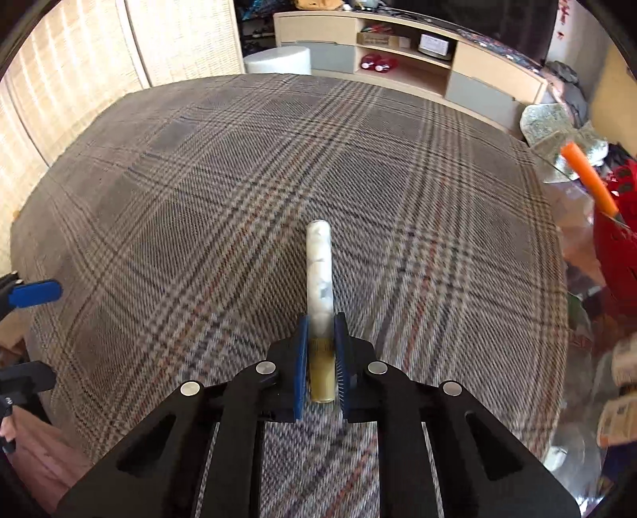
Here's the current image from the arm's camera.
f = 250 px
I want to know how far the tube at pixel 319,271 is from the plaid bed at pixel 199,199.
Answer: 0.120 meters
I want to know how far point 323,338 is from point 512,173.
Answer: 0.262 meters
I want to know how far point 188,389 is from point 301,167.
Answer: 0.176 meters
